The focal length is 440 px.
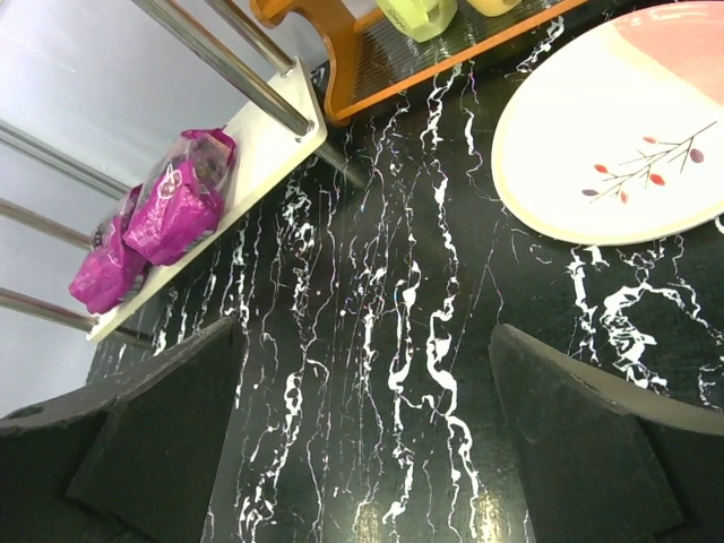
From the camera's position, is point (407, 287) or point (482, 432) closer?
point (482, 432)

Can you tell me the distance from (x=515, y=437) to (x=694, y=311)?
0.702ft

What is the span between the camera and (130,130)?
831 mm

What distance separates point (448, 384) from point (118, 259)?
17.62 inches

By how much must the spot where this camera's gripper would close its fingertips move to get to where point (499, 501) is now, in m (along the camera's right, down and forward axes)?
(0.090, 0.131, 0.144)

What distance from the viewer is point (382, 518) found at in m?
0.339

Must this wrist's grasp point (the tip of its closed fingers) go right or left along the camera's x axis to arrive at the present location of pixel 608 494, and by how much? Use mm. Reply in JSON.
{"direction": "right", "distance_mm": 44}

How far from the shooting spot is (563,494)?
94mm

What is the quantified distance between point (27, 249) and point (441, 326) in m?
0.824

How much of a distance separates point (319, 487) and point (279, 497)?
0.050m

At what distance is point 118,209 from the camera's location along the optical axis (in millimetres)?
601

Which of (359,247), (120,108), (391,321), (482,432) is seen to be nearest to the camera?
(482,432)

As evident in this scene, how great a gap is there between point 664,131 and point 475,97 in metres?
0.192

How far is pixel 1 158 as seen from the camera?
0.817 m

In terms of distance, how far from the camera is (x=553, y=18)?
0.430 meters

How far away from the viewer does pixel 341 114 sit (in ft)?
1.822

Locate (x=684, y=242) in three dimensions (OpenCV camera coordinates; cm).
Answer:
(20.7, -2.2, 28.5)

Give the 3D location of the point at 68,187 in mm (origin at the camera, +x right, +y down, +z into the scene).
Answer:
(-611, -183, 898)

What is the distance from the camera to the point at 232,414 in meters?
0.497

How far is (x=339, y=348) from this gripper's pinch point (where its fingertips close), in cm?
29.2

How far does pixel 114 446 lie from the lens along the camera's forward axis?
2.91 inches

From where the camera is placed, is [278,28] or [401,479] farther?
[278,28]

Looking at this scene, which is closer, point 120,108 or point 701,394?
point 701,394

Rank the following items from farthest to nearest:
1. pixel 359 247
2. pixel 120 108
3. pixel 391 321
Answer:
pixel 120 108, pixel 359 247, pixel 391 321

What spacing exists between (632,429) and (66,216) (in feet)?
3.429

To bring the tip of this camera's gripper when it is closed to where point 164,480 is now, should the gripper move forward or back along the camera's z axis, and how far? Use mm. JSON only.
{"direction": "back", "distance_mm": 57}

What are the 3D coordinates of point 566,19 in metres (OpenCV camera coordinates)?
(0.192, -0.247, 0.421)
